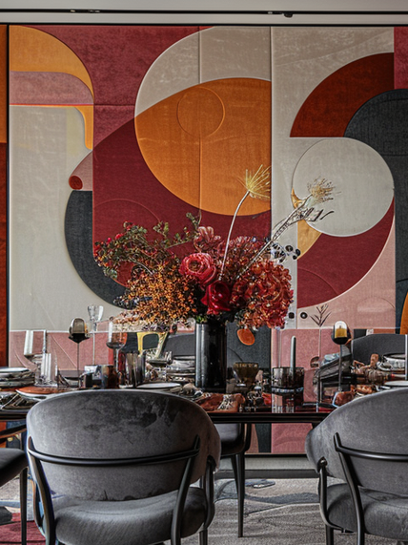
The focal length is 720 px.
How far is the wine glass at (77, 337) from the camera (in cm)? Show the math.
Opposite edges: (76, 317), (79, 366)
Real size ≈ 19.2 cm
Apparent size = √((79 − 76)² + (366 − 317)²) = 49 px
Distance = focal length × real size ÷ apparent size = 720 × 19.2 ÷ 49 = 282.1 cm
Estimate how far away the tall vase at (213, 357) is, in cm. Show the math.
Opposite edges: (211, 322), (210, 392)
Real size ≈ 27.2 cm
Apparent size = √((211 − 210)² + (392 − 322)²) = 70 px
Distance = focal length × real size ÷ apparent size = 720 × 27.2 ÷ 70 = 279.8 cm
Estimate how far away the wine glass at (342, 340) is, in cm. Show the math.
Opposite edges: (340, 320), (340, 392)
Real size ≈ 28.2 cm
Apparent size = 392 − 320 = 72 px
Distance = focal length × real size ÷ apparent size = 720 × 28.2 ÷ 72 = 282.0 cm
